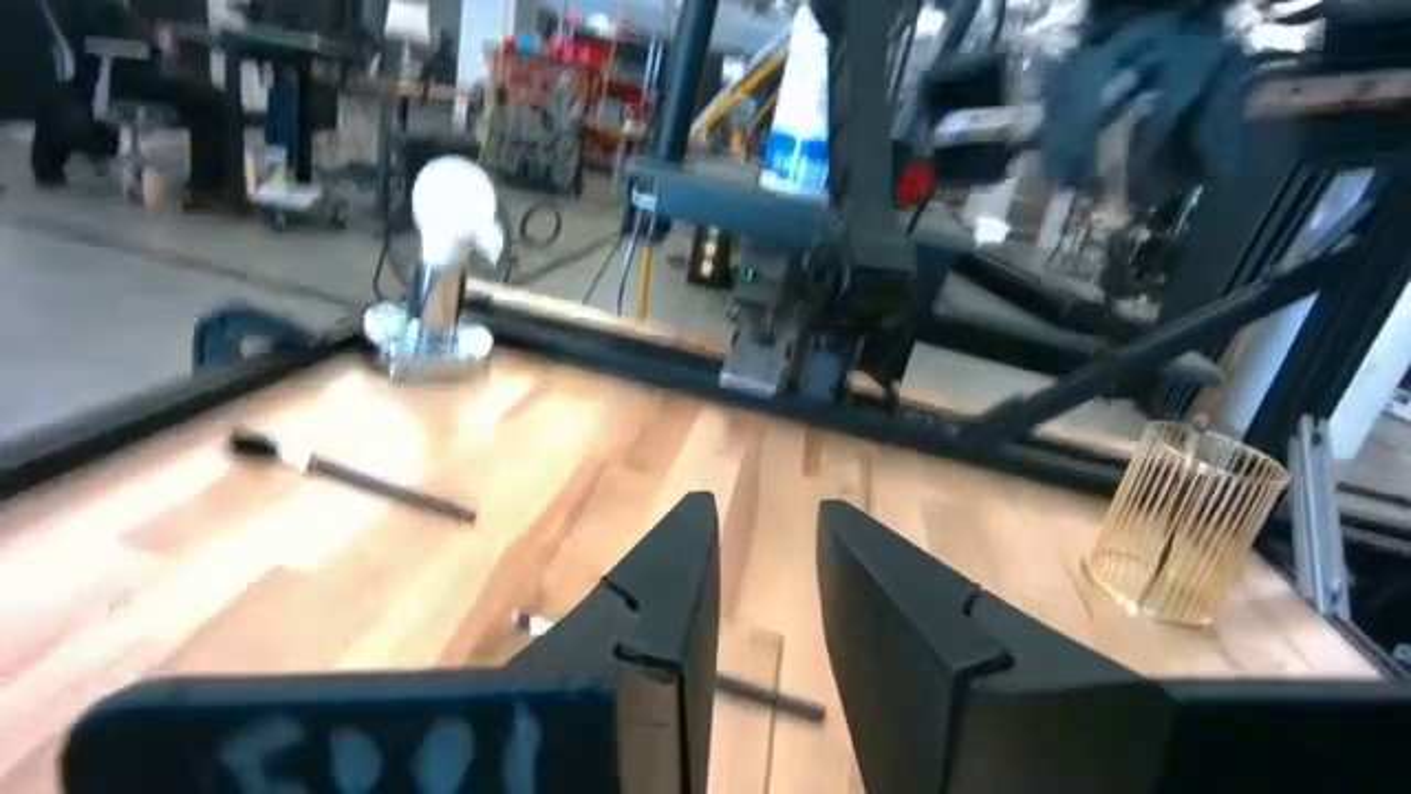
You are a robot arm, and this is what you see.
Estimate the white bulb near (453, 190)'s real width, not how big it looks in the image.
approx. 0.059 meters

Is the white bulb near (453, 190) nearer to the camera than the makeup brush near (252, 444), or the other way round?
the makeup brush

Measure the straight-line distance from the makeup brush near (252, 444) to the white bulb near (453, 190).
approx. 0.218 meters

